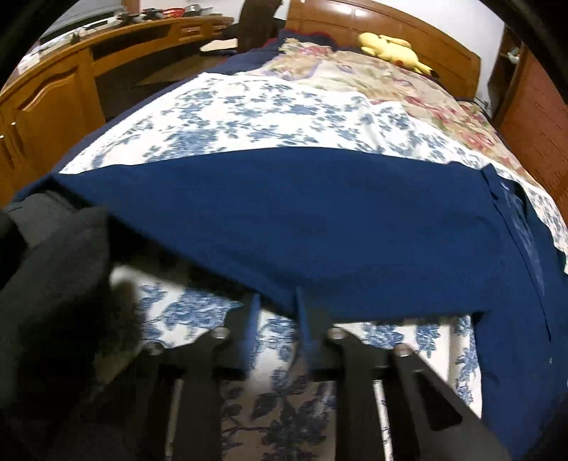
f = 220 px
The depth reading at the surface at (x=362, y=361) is sixty-one millimetres.
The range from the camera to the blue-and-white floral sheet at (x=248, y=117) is two hundred twenty-six millimetres.
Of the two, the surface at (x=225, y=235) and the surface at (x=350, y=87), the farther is the surface at (x=350, y=87).
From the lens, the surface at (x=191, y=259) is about one hundred six millimetres away.
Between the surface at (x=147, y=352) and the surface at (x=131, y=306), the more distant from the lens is the surface at (x=131, y=306).
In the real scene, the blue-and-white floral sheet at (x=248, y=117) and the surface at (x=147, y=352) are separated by two hundred forty-six millimetres, point to point.
